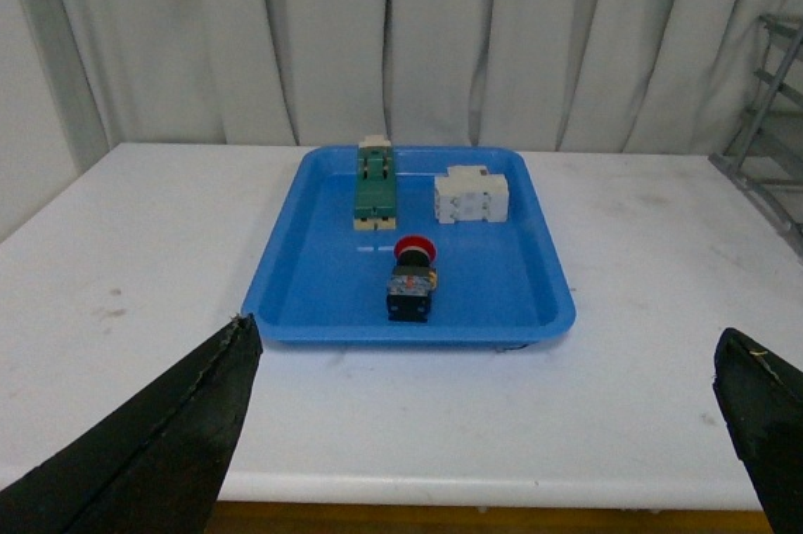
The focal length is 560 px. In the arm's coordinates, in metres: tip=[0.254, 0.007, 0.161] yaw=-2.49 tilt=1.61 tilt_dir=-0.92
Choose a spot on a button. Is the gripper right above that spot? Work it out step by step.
Button: at (414, 277)
Where the gripper would land: below the image
Error right in the image ≈ -0.013 m
Error up in the image ≈ 0.309 m
Image right, in the arm's axes = (cos(yaw), sin(yaw)) = (cos(-2.49), sin(-2.49)) = (-0.795, -0.606)
Image up, in the arm's axes = (-sin(yaw), cos(yaw)) = (0.606, -0.795)
Move = error right * image right + error up * image up = -0.013 * (-0.795, -0.606) + 0.309 * (0.606, -0.795) = (0.198, -0.238) m
New position = tip + move = (0.254, 0.007) + (0.198, -0.238) = (0.452, -0.231) m
Length of the move = sqrt(0.198^2 + (-0.238)^2) = 0.310 m
Lined up (within 0.02 m)? 0.310 >= 0.02, so no
